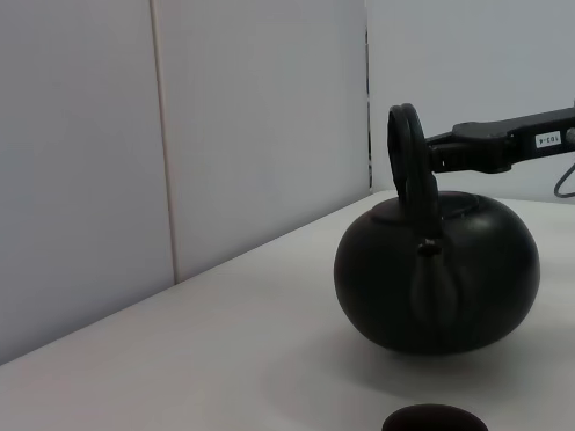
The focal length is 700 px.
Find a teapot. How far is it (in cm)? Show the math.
Location: (437, 269)
Endpoints: (349, 318), (476, 196)
Size in the image = √((476 - 349)² + (318 - 196)²) = 176 px
Actual size ≈ 10.8 cm
Distance = focal length · actual size / size in the image = 700 · 10.8 / 176 = 43.0 cm
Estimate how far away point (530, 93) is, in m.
0.838
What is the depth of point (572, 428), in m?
0.380
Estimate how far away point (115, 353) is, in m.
0.496
